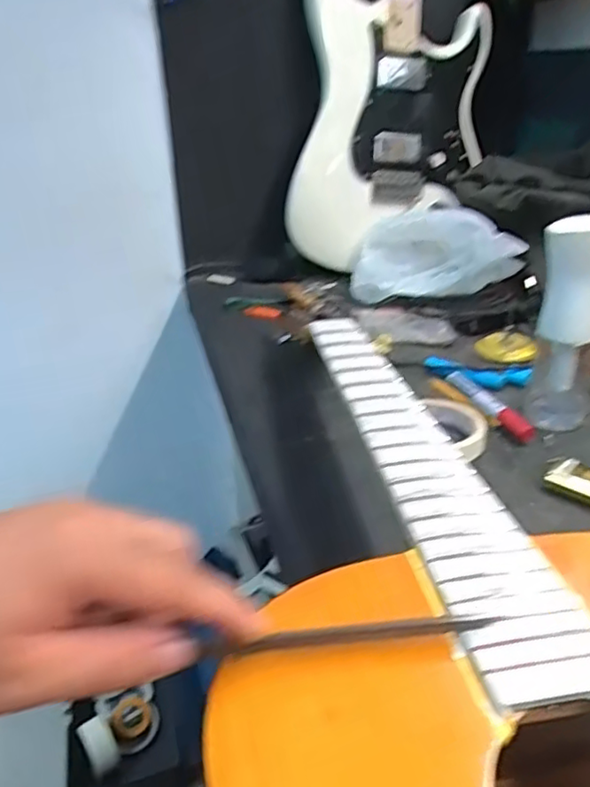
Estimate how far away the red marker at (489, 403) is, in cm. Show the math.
Edge pixels: (450, 373), (532, 438)
Real size across the line of sight ≈ 10.6 cm
Size in the image = √((532 - 450)² + (438 - 373)²) = 105 px
Focal length ≈ 620 px
Depth = focal length · real size / size in the image = 620 · 10.6 / 105 = 62.6 cm
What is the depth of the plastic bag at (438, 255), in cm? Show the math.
Edge pixels: (353, 266), (528, 249)
Real size across the line of sight ≈ 25.2 cm
Size in the image = √((528 - 353)² + (266 - 249)²) = 176 px
Depth = focal length · real size / size in the image = 620 · 25.2 / 176 = 88.8 cm
